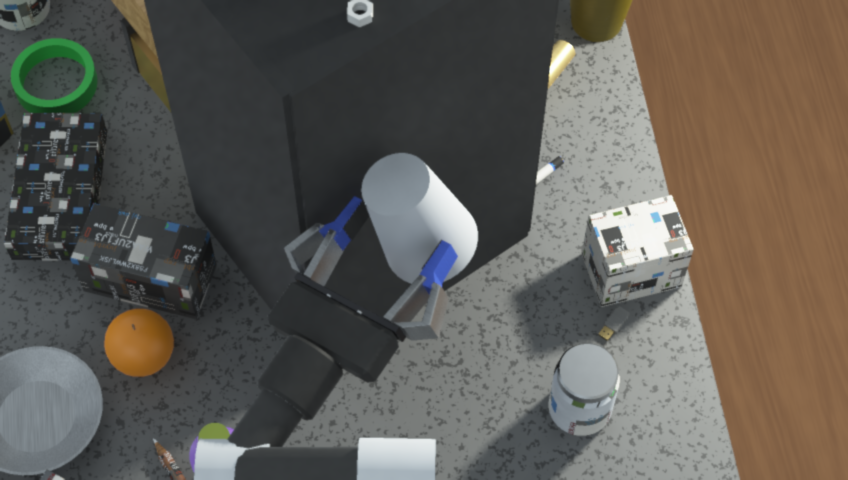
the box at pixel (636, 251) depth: 170 centimetres
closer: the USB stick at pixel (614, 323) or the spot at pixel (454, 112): the spot at pixel (454, 112)
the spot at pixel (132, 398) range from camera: 171 centimetres
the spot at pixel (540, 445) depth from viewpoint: 169 centimetres
